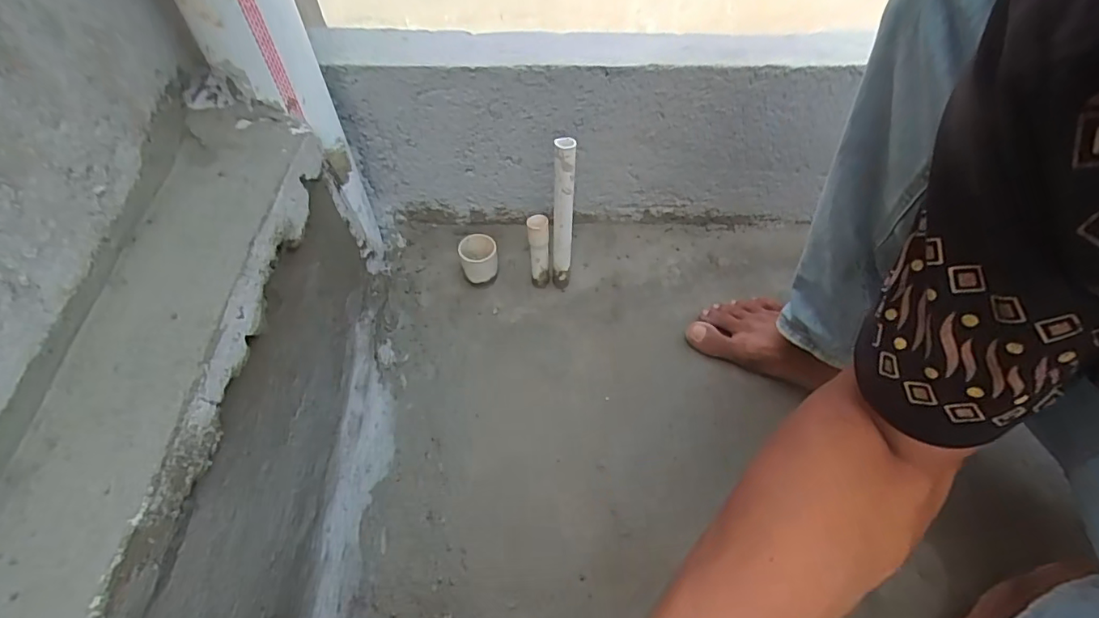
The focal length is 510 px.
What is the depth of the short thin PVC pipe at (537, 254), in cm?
64.0
